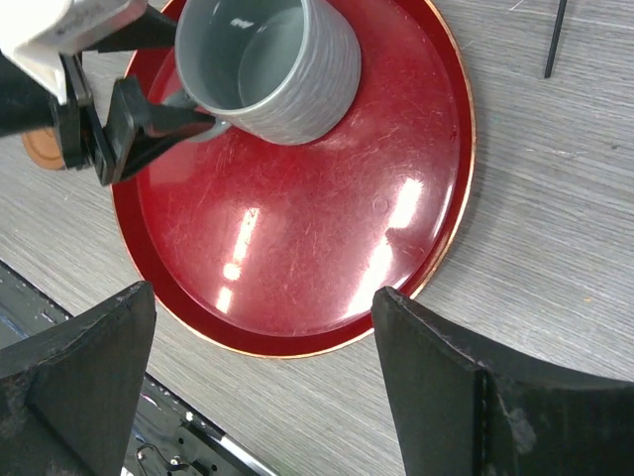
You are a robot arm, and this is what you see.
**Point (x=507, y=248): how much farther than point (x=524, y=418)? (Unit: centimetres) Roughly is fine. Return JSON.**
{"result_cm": 22}

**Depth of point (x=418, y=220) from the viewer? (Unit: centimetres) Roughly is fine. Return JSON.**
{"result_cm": 30}

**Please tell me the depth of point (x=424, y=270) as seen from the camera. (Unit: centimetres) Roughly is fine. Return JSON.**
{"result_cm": 28}

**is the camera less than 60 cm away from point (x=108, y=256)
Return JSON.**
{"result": true}

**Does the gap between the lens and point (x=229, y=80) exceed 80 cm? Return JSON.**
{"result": false}

